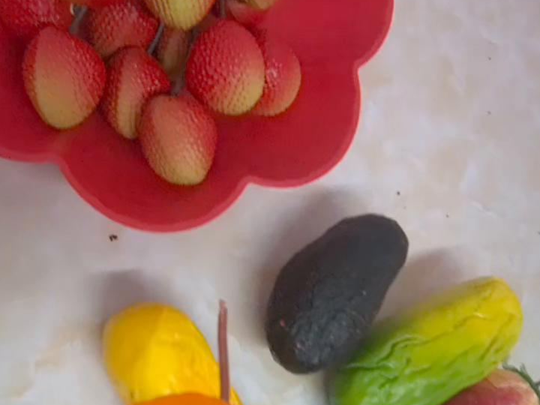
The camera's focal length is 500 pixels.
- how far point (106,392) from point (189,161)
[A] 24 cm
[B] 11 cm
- [B]
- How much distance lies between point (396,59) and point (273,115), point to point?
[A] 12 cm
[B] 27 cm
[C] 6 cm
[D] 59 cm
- [A]
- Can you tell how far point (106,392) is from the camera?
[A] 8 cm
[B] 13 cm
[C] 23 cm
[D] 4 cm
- [C]
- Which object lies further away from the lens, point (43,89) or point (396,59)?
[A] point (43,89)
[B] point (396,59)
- [B]
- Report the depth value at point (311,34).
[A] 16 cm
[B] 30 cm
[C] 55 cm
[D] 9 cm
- [B]
